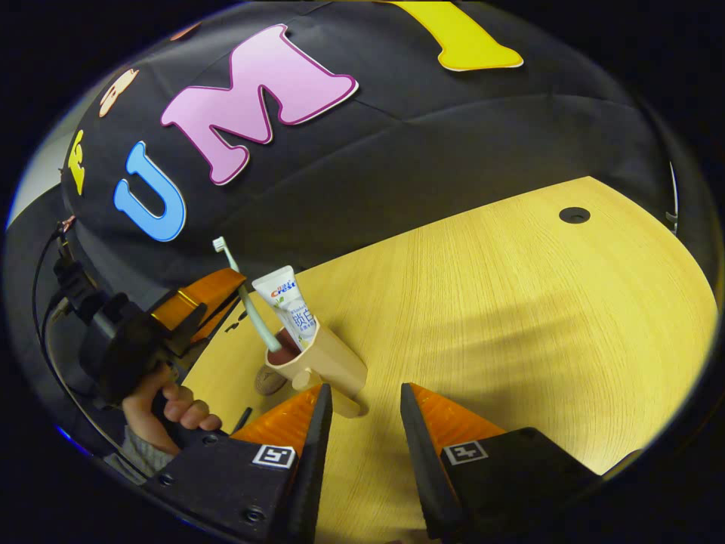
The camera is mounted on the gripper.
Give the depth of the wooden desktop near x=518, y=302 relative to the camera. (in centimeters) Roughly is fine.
21 centimeters
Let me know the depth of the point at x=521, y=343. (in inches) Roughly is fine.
7 inches
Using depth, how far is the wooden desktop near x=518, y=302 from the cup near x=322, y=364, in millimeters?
206 millimeters
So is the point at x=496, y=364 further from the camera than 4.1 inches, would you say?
yes
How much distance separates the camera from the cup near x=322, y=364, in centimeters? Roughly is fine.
20 centimeters
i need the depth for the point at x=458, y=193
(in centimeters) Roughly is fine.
41 centimeters
